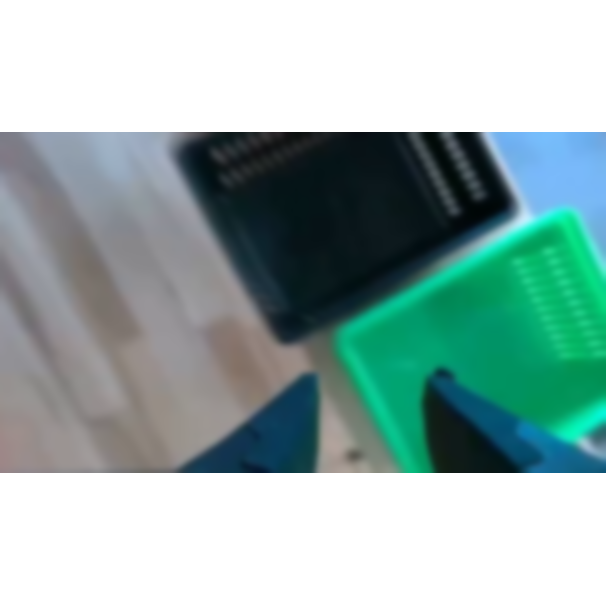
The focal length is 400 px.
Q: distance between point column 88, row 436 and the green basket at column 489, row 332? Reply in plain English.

It's about 0.358 m.

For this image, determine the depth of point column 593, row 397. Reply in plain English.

Around 0.234 m.

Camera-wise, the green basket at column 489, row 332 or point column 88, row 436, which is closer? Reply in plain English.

The closer one is the green basket at column 489, row 332.

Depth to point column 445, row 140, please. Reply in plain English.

Estimated at 0.253 m.

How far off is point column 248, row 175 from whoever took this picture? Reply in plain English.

Its depth is about 0.247 m.

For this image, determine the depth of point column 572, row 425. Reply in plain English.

0.221 m.

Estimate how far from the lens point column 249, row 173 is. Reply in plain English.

That's 0.245 m.

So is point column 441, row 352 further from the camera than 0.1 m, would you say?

yep

